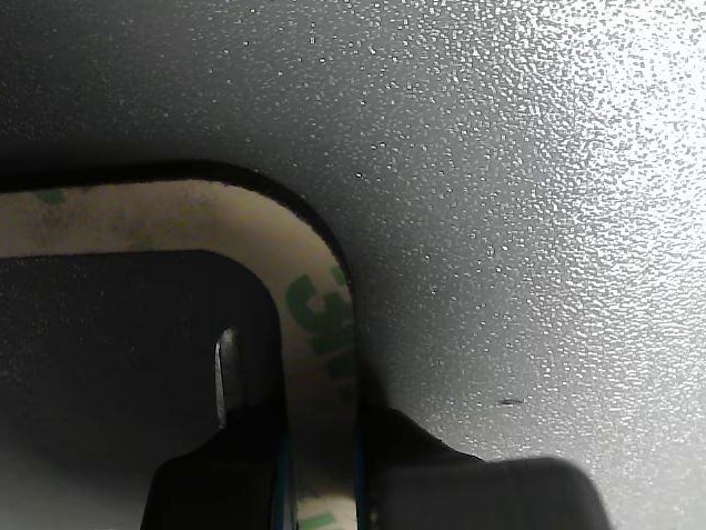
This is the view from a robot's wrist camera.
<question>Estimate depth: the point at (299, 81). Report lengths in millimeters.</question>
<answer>98 millimeters.</answer>
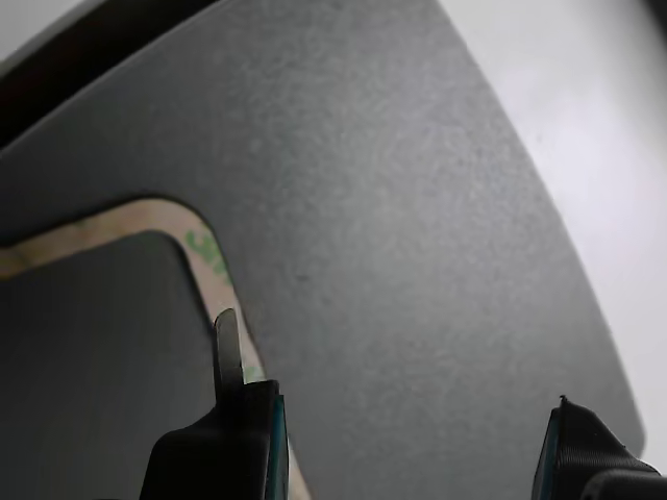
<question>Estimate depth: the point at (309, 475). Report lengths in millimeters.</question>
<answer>266 millimeters.</answer>
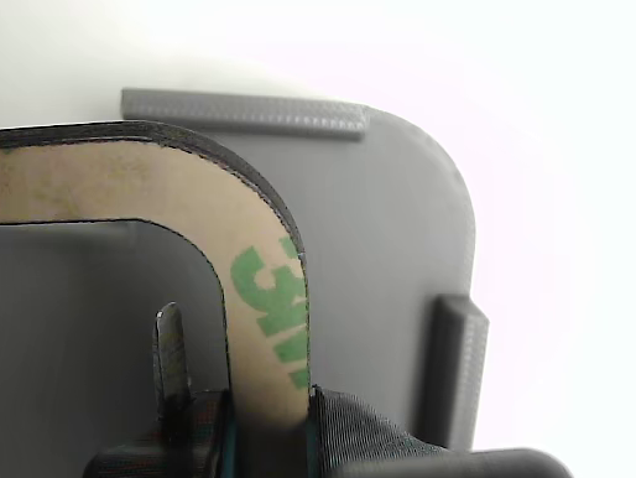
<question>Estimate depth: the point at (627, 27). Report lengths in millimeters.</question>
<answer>256 millimeters.</answer>
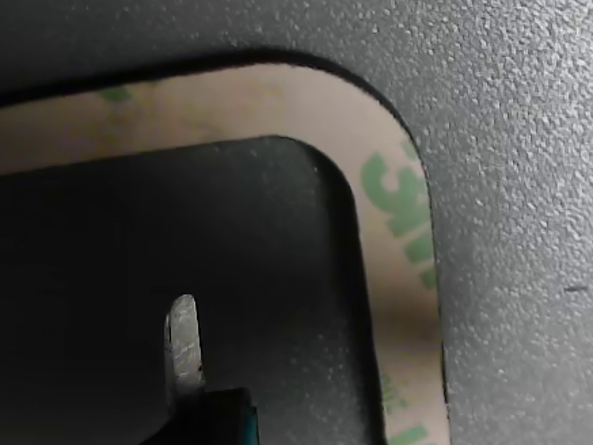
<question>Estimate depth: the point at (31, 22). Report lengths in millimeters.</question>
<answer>130 millimeters.</answer>
